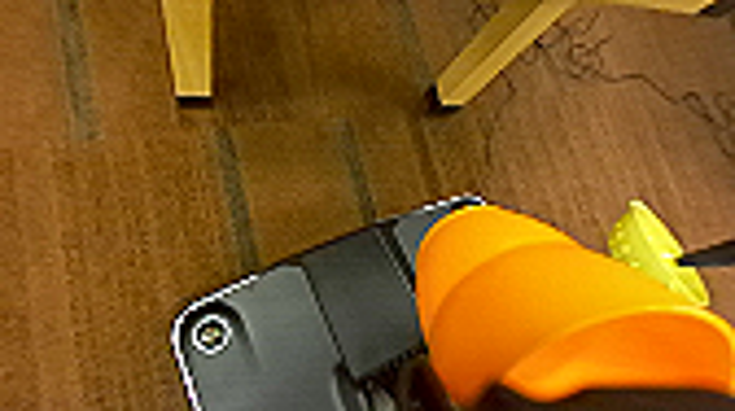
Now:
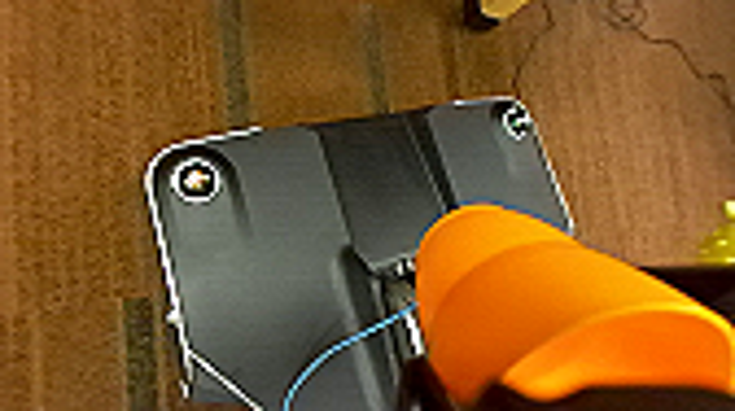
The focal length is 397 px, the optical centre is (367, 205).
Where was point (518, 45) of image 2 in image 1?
[484, 117]
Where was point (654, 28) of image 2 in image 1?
[615, 68]
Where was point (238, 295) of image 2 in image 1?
out of view
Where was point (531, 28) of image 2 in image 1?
[494, 99]
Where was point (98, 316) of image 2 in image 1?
out of view
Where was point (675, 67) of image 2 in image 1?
[645, 98]
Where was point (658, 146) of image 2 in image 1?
[641, 177]
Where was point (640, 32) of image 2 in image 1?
[602, 75]
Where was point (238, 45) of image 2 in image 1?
[237, 179]
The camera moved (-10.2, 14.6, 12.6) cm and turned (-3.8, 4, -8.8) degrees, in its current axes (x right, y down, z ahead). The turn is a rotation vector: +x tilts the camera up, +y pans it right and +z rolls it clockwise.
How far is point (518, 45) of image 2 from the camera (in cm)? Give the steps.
Match in image 1: (484, 117)
Lens distortion: small
Corrected for the turn = (484, 117) rotated by (3.8, -4, 8.8) degrees = (470, 108)
Shift in y = 108 - 45 = 63 px
Pixels from centre = 108 - 205 = -97 px
Depth = (focal length · move down - pixels from centre · move ahead) / shift = (397 · 14.6 - (-97) · 12.6) / 63 = (5796.2 - (-1222.2)) / 63 = 7018.4 / 63 = 111.4 cm
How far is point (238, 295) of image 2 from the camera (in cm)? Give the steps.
Match in image 1: out of view, so can't triangulate
Depth ≈ 47.7 cm
